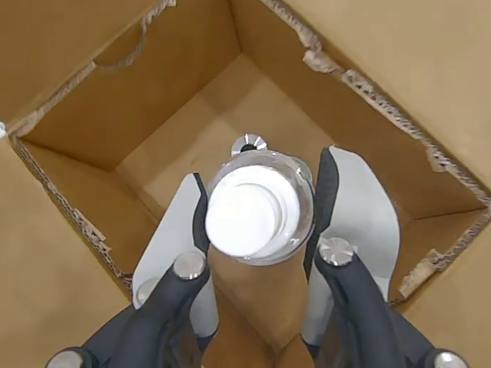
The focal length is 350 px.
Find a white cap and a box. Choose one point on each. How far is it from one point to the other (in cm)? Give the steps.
White cap: pixel (255, 214), depth ≈ 9.1 cm
Box: pixel (327, 19), depth ≈ 26.8 cm
Difference across the image ≈ 13.0 cm
Depth difference = 26.8 − 9.1 = 17.7 cm
Straight-line distance = √(difference across the image² + depth difference²) = √(13.0² + 17.7²) = 22.0 cm
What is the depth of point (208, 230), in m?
0.092
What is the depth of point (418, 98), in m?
0.252
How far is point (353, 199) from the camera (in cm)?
10.1
